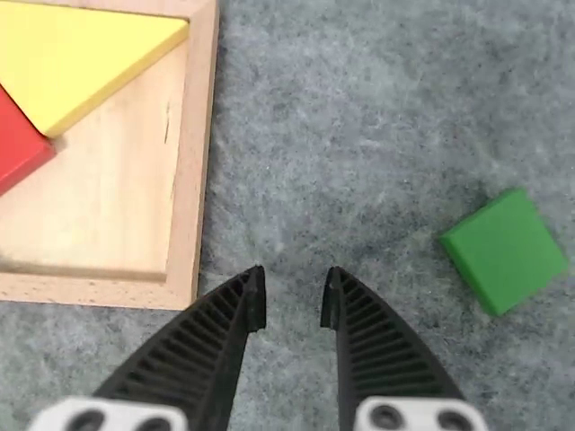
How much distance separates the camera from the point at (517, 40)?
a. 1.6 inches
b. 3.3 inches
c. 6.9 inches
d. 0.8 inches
c.
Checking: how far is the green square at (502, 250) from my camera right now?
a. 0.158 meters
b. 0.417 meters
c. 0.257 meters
a.
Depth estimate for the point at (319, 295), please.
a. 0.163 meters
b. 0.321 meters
a.
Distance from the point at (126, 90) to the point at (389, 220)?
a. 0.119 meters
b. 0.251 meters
a.
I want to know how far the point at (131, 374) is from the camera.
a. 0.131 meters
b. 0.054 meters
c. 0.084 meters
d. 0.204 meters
c.
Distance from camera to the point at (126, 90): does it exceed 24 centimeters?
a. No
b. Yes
a.
